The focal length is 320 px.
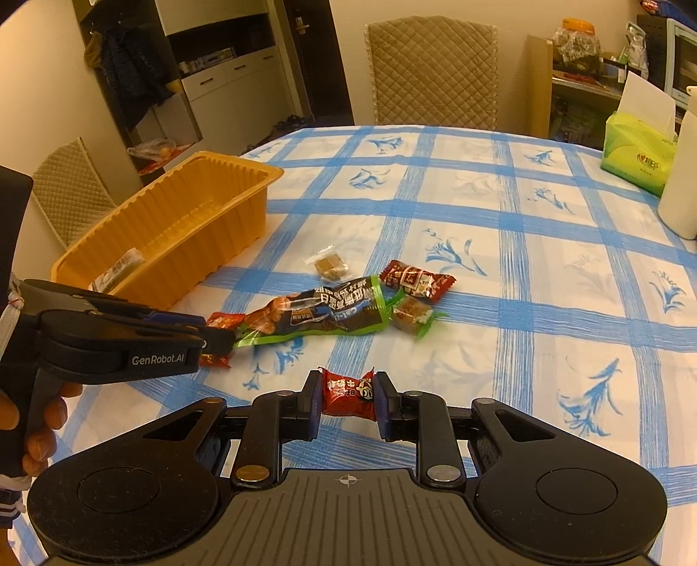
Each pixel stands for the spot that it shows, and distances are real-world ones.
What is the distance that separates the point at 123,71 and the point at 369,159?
204.3 cm

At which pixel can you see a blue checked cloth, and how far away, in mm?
(523,261), 240 mm

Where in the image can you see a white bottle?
[680, 183]

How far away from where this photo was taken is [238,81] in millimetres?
1993

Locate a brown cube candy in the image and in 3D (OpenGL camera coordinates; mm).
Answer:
[331, 266], at (-13, 28, -259)

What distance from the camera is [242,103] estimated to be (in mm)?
2121

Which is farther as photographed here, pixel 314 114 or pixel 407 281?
pixel 314 114

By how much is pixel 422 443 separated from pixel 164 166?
221.0 centimetres

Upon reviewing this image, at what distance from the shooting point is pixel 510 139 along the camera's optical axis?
0.40 m

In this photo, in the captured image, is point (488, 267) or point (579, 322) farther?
point (488, 267)

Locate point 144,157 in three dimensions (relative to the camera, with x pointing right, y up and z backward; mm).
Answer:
(-1394, 983, -1752)

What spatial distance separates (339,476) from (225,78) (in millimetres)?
2625

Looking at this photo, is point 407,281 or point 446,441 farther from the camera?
point 407,281

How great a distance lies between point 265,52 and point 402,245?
9.503 feet

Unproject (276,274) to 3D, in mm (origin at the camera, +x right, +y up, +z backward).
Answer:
(-62, 24, -280)

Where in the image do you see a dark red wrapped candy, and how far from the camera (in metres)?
[416, 279], 0.228 metres

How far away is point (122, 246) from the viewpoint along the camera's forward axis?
34.8 cm

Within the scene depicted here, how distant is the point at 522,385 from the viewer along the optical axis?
0.17 meters

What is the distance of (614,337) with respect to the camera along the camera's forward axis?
177 millimetres

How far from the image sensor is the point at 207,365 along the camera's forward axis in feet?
0.74

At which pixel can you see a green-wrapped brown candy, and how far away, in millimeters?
[412, 316], 208 millimeters

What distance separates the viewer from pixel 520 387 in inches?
6.87

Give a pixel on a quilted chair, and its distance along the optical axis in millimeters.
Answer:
(431, 70), 819 millimeters
